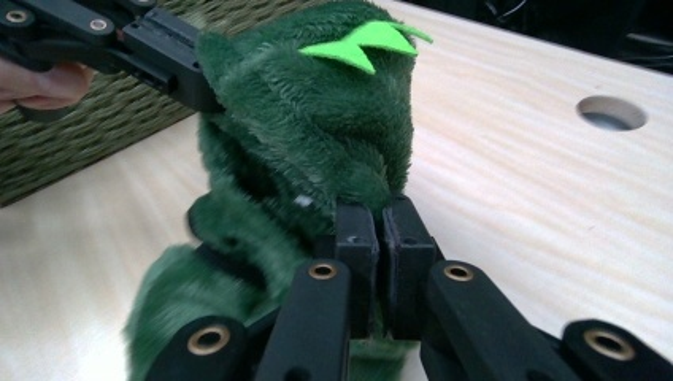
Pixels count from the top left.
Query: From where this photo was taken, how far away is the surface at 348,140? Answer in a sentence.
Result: The distance between the camera and the surface at 348,140 comes out to 9.3 cm.
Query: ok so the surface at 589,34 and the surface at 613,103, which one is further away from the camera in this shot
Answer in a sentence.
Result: Between the surface at 589,34 and the surface at 613,103, the greater distance from the camera belongs to the surface at 589,34.
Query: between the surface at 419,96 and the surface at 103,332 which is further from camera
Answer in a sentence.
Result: As for the surface at 419,96 and the surface at 103,332, the farther away is the surface at 419,96.
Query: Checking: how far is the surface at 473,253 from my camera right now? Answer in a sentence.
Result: The distance from the camera to the surface at 473,253 is 21.7 cm.
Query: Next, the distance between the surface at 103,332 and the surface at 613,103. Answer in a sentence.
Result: The distance of the surface at 103,332 from the surface at 613,103 is about 43.1 cm.
